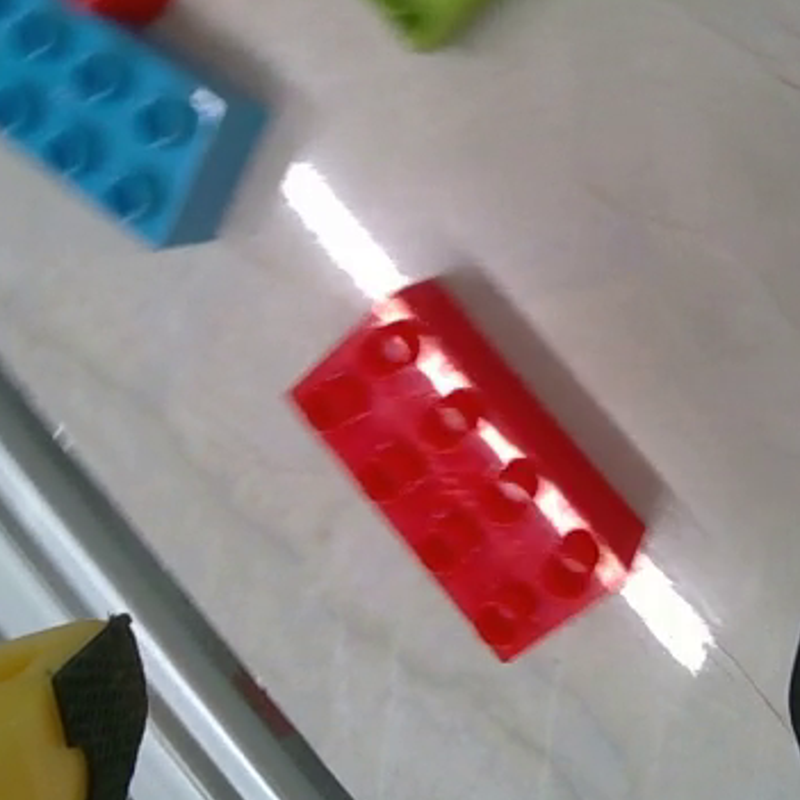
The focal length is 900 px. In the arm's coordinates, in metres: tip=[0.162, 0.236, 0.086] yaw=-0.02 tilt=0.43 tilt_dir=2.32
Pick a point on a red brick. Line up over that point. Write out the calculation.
Red brick: pixel (468, 498)
Going straight down, the gripper lands at: (581, 476)
Offset right in the image ≈ -0.019 m
Offset up in the image ≈ -0.004 m
Image right, in the arm's axes = (cos(yaw), sin(yaw)) = (cos(-0.02), sin(-0.02)) = (1.000, -0.020)
Image up, in the arm's axes = (-sin(yaw), cos(yaw)) = (0.020, 1.000)
Move = offset right × image right + offset up × image up = -0.019 × (1.000, -0.020) + (-0.004) × (0.020, 1.000) = (-0.019, -0.004) m
Target = tip + move = (0.162, 0.236) + (-0.019, -0.004) = (0.143, 0.232) m
Distance to move = √((-0.019)² + (-0.004)²) = 0.019 m
Lined up already (within 0.02 m)? 0.019 < 0.02, so yes
